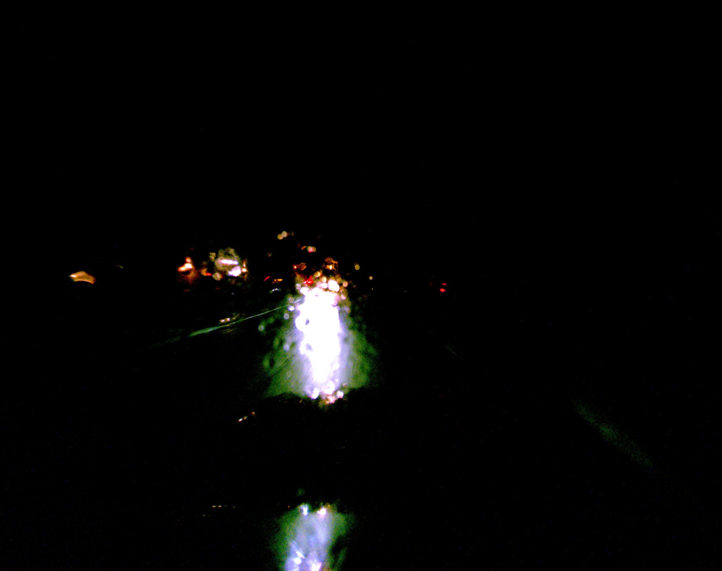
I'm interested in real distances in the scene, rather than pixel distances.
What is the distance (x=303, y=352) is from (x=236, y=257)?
33.6m

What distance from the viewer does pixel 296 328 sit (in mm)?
10041

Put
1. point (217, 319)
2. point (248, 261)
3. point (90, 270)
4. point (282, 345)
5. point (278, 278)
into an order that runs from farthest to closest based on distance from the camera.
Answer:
point (278, 278) > point (248, 261) > point (90, 270) > point (217, 319) > point (282, 345)

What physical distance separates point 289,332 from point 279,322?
3.12 meters

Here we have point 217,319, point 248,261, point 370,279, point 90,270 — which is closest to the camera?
point 217,319

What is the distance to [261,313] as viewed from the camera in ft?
51.1

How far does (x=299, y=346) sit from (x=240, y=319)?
7519mm

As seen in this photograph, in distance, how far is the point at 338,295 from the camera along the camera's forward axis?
24.8 m

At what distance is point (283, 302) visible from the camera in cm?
2337

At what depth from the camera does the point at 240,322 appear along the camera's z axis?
12311 millimetres

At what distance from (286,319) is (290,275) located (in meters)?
16.3

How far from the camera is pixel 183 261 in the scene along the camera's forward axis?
27.9 m

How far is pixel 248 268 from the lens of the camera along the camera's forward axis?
38.4 metres

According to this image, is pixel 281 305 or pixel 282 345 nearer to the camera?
pixel 282 345

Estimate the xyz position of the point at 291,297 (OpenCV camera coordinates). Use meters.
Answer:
(-8.17, 1.42, 29.45)

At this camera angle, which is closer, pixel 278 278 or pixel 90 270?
pixel 90 270

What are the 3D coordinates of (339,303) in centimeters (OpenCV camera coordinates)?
(-239, 175, 2407)

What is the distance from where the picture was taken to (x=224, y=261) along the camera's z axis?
33.4m

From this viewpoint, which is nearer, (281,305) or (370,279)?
(281,305)

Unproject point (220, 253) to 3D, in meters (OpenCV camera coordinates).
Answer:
(-17.73, -3.60, 32.84)

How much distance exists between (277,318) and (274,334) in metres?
4.44

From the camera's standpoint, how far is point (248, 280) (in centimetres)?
3846

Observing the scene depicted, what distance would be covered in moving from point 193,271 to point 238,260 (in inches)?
292
